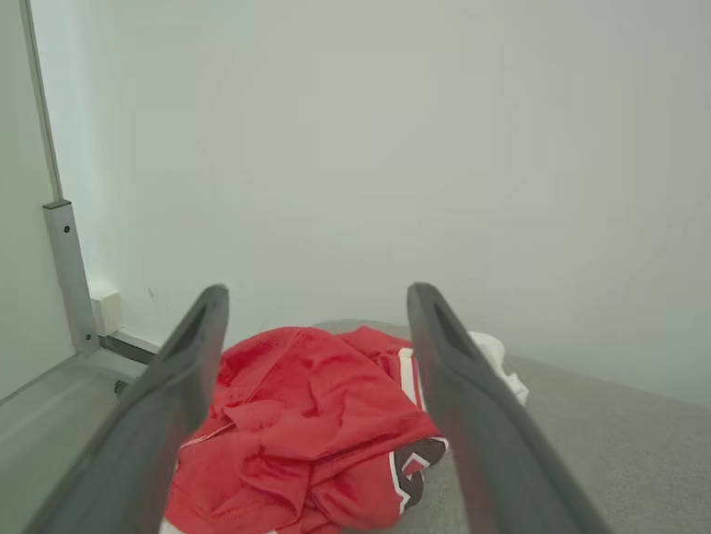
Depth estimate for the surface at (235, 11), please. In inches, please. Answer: 23.9 in
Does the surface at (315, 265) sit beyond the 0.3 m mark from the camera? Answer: yes
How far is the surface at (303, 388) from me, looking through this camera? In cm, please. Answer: 33.8 cm
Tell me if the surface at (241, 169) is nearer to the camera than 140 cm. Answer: yes
